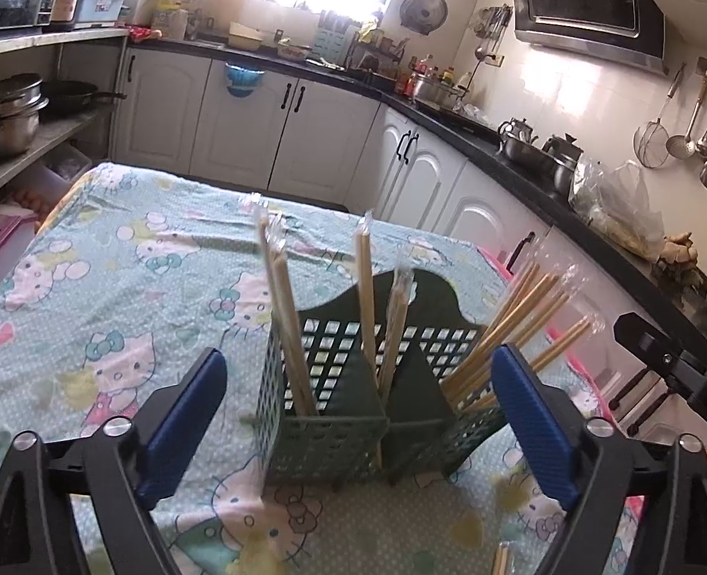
### Give the pixel coordinates of the Hello Kitty tablecloth. (Use "missing" if it's out of view.)
(118, 266)

### Along the viewing direction, how far away is the spot at (218, 94)? [cm] Tell me briefly.
139.1 cm, roughly.

### Less than 250 cm from the camera: is that where the spot at (539, 73) is?
Yes

